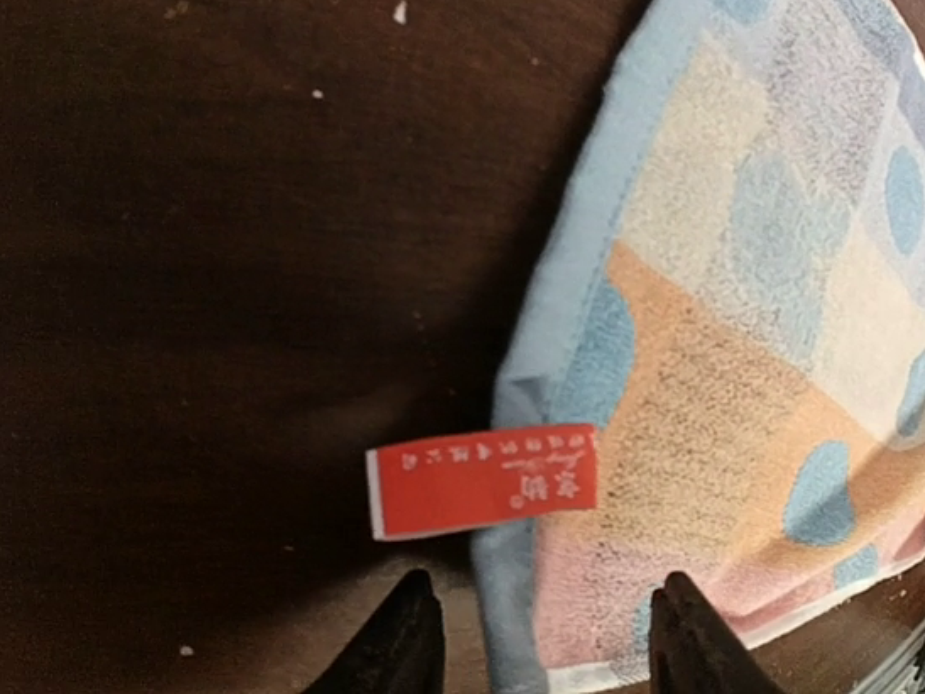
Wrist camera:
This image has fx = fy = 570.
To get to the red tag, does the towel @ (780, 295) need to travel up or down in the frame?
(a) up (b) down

(b) down

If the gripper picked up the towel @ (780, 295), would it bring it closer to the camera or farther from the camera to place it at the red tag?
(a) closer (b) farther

(a) closer

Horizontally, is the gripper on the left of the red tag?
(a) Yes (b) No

(b) No

